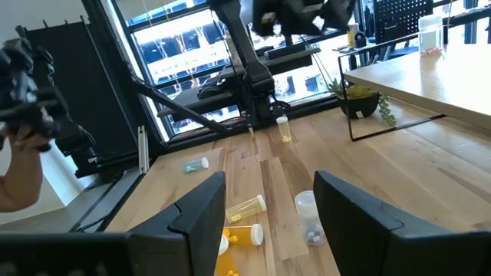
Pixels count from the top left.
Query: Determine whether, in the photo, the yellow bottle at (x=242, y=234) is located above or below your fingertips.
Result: below
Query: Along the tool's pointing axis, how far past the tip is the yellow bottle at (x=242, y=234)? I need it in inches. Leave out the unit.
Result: 6.8
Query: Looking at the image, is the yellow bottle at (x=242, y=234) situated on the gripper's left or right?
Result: left
